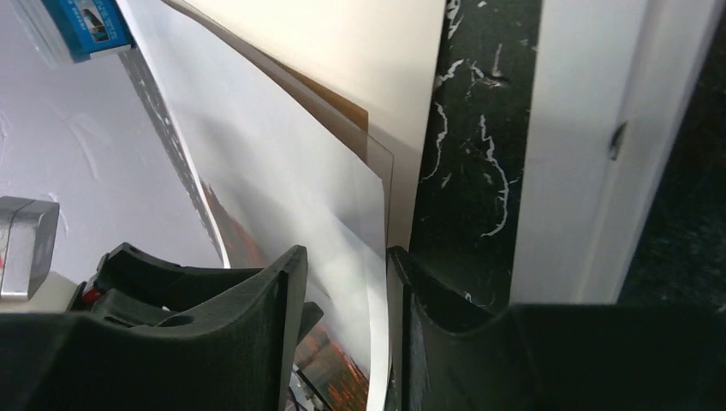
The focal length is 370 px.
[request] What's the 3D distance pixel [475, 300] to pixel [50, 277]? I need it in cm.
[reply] 21.8
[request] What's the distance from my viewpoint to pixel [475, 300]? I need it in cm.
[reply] 13.7
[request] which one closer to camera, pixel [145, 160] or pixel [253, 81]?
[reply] pixel [253, 81]
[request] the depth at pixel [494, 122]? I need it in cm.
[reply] 9.5
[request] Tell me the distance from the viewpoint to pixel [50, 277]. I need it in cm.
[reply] 19.6
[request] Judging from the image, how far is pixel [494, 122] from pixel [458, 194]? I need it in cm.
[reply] 2.9
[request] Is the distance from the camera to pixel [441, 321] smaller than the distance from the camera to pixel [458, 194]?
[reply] Yes
